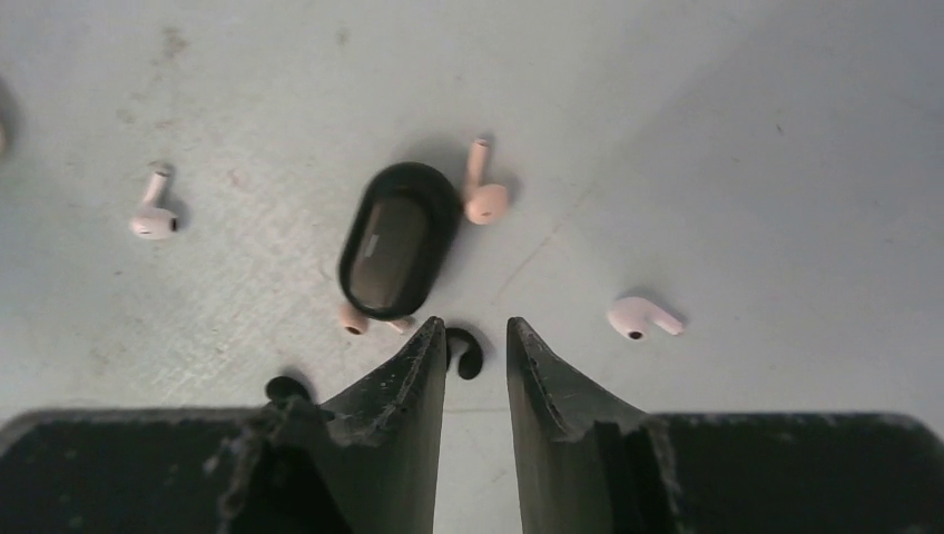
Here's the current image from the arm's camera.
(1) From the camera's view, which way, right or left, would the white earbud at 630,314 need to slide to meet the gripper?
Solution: left
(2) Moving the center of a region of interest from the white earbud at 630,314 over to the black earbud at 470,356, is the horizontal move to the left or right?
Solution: left
